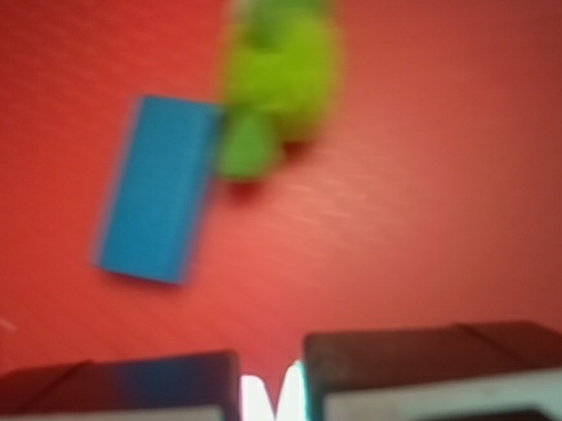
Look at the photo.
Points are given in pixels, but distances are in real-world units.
line length point (426, 278) to point (322, 316) = 4.0 centimeters
distance from camera to point (426, 278) = 15.2 centimeters
camera depth of point (437, 138) = 16.3 centimeters
point (498, 316) observed depth = 14.9 centimeters
